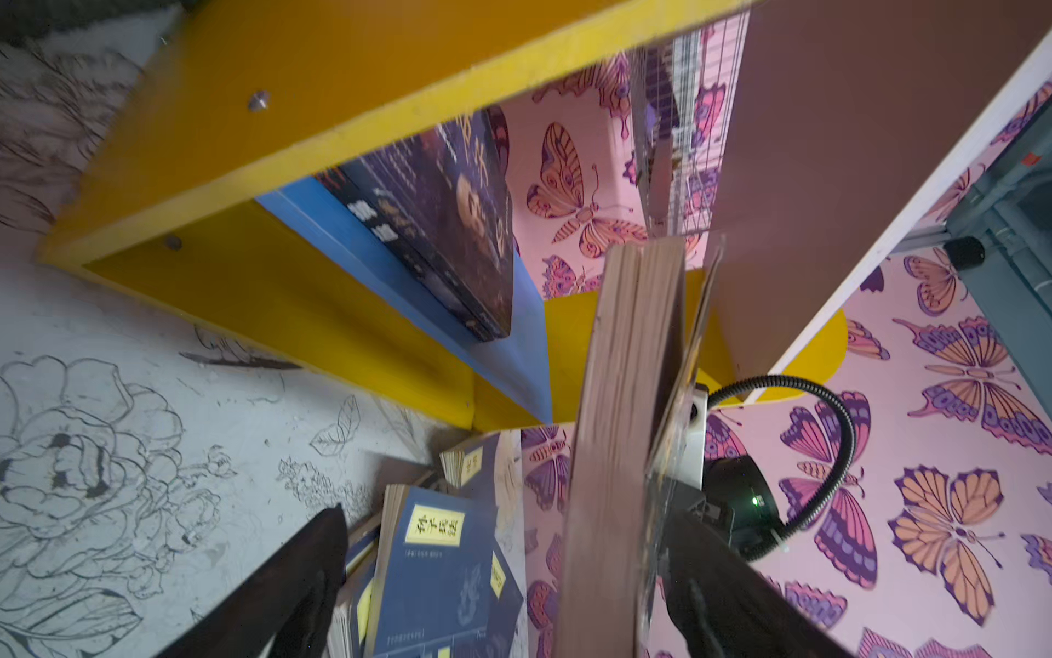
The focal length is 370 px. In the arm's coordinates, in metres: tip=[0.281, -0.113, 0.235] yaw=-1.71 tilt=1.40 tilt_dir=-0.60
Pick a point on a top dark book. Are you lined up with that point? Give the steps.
Top dark book: at (425, 190)
Going straight down, the gripper lands at: (5, 563)
Offset right in the picture ≈ 0.007 m
Offset up in the picture ≈ 0.165 m
Picture right, in the arm's axes = (cos(yaw), sin(yaw)) = (cos(-1.71), sin(-1.71)) = (-0.139, -0.990)
Picture up, in the arm's axes = (-sin(yaw), cos(yaw)) = (0.990, -0.139)
Move = offset right * picture right + offset up * picture up = 0.007 * (-0.139, -0.990) + 0.165 * (0.990, -0.139) = (0.162, -0.030) m
Goal = tip + move = (0.281, -0.113) + (0.162, -0.030) = (0.443, -0.143) m
Distance to move = sqrt(0.162^2 + (-0.030)^2) = 0.165 m
Lined up (within 0.02 m)? 0.165 >= 0.02, so no
